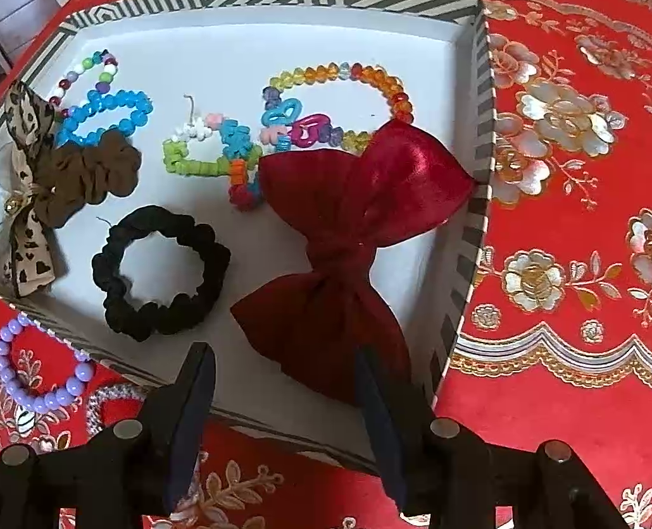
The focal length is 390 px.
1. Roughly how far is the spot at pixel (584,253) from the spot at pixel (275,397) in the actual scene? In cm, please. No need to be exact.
15 cm
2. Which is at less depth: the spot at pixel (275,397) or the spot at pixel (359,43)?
The spot at pixel (275,397)
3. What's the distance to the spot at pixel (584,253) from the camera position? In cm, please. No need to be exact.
15 cm
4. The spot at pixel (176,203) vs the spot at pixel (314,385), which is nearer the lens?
The spot at pixel (314,385)
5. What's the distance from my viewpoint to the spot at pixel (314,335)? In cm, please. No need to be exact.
13 cm
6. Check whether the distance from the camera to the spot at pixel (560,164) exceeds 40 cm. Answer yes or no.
No
